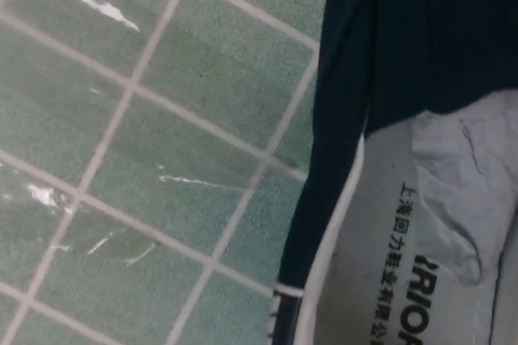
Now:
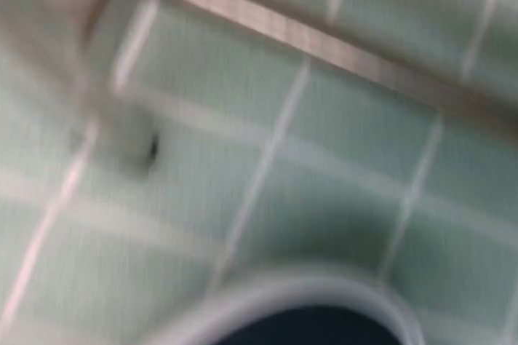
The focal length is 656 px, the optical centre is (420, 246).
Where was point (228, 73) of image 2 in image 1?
out of view
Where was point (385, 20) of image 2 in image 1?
out of view
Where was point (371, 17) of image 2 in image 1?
out of view
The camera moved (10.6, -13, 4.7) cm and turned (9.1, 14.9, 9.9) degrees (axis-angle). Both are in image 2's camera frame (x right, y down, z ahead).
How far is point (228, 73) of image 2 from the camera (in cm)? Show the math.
Match in image 1: out of view, so can't triangulate
Depth by eye ≈ 21.1 cm
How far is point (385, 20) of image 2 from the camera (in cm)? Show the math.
Match in image 1: out of view, so can't triangulate
Depth by eye ≈ 22.8 cm
